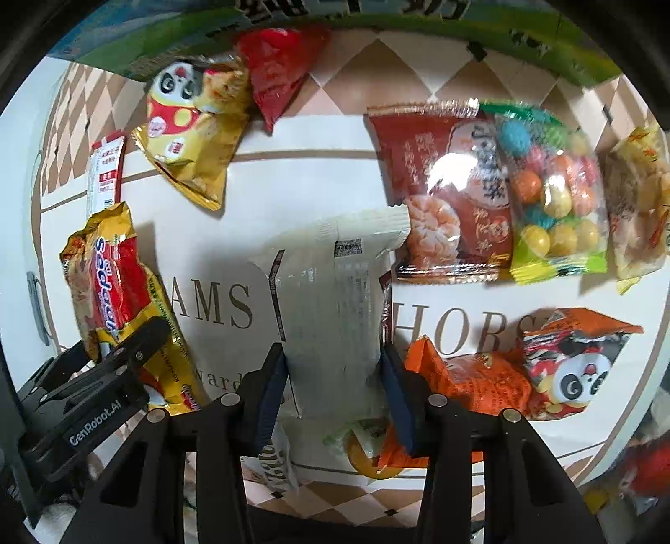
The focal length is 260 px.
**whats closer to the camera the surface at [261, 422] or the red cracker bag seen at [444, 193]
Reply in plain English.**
Weighing the surface at [261, 422] against the red cracker bag seen at [444, 193] for camera distance, the nearer is the surface at [261, 422].

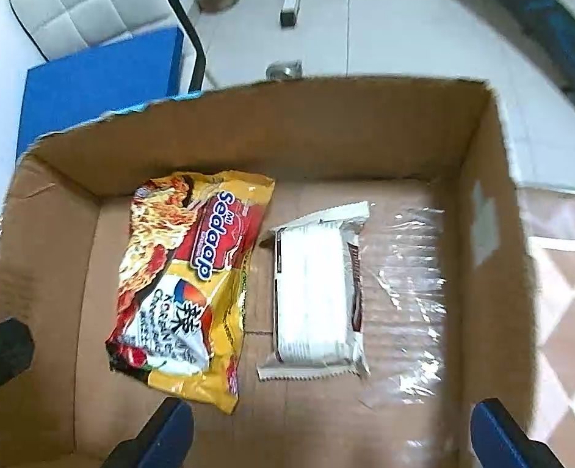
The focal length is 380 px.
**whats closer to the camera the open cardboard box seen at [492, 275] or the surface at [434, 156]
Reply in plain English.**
Weighing the open cardboard box seen at [492, 275] against the surface at [434, 156] for camera distance, the nearer is the open cardboard box seen at [492, 275].

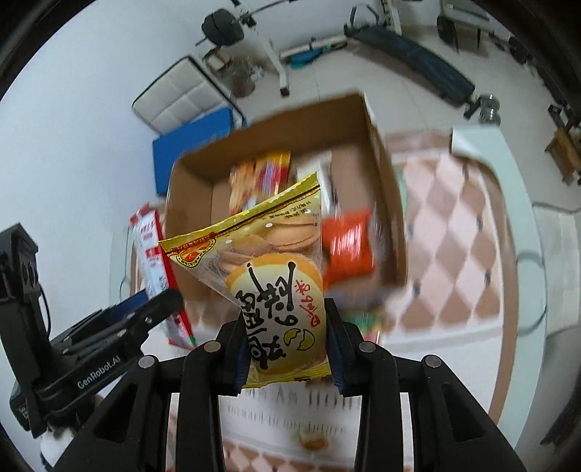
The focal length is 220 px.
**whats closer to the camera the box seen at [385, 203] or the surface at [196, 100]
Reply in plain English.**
Weighing the box seen at [385, 203] against the surface at [196, 100] for camera distance, the nearer is the box seen at [385, 203].

